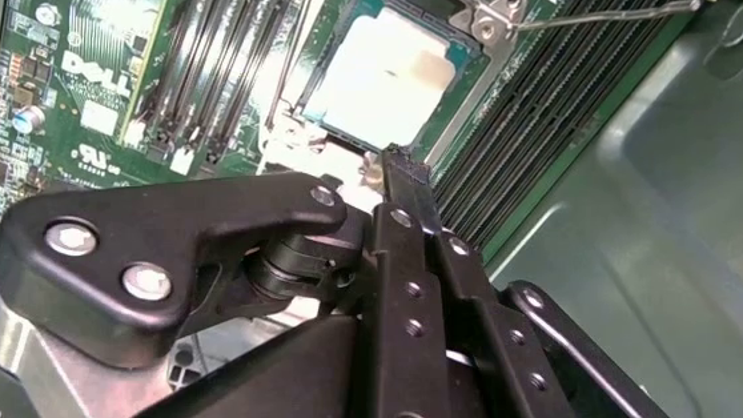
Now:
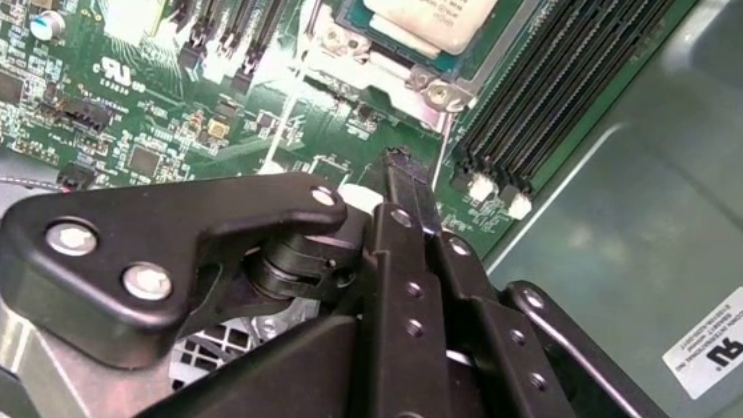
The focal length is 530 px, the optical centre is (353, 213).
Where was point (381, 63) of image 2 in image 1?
[336, 152]
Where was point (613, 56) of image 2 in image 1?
[552, 144]
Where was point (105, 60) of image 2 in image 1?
[83, 147]
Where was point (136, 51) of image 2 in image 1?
[110, 139]
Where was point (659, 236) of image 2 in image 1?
[584, 322]
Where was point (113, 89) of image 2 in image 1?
[91, 172]
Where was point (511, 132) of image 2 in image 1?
[461, 209]
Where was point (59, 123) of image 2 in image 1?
hidden
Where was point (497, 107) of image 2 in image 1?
[446, 187]
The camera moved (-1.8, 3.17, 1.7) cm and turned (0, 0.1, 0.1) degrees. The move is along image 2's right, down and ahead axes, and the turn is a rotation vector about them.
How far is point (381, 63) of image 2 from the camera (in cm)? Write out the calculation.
Same point in image 1: (336, 152)
Lens distortion: small
With the camera's turn undone = (336, 152) rotated by (0, -0.1, -0.1) degrees = (335, 152)
Parallax in y = 152 - 63 = 89 px
Pixels from centre = 152 - 213 = -61 px
Depth = (focal length · move down - pixels from centre · move ahead) / parallax = (530 · 3.17 - (-61) · 1.7) / 89 = (1680.1 - (-103.7)) / 89 = 1783.8 / 89 = 20.0 cm
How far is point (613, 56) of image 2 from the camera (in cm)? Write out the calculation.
Same point in image 1: (552, 144)
Lens distortion: small
With the camera's turn undone = (552, 144) rotated by (0, -0.1, -0.1) degrees = (551, 144)
Parallax in y = 144 - 56 = 88 px
Pixels from centre = 144 - 213 = -69 px
Depth = (focal length · move down - pixels from centre · move ahead) / parallax = (530 · 3.17 - (-69) · 1.7) / 88 = (1680.1 - (-117.3)) / 88 = 1797.4 / 88 = 20.4 cm
